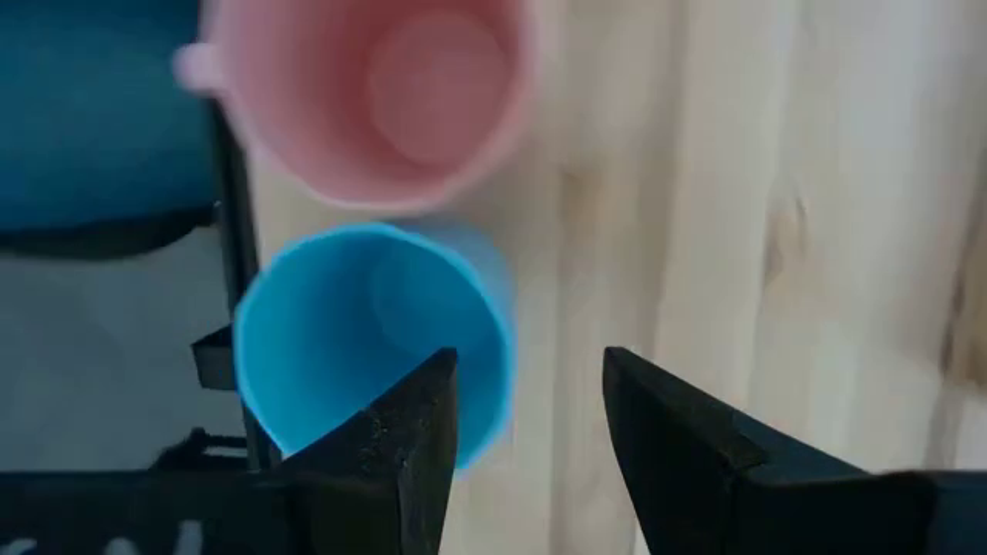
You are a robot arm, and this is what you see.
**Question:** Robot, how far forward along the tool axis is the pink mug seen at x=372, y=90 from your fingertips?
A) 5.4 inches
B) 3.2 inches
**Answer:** A)

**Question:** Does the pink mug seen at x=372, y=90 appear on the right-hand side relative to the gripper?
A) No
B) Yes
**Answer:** A)

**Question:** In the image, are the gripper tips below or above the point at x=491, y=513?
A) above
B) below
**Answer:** A)

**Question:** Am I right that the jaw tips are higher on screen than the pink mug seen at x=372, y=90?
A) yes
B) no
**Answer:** B)

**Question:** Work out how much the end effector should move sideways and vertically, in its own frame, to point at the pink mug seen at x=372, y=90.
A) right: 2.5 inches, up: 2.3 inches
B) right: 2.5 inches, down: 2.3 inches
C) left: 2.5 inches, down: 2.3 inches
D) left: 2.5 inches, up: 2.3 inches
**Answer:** D)

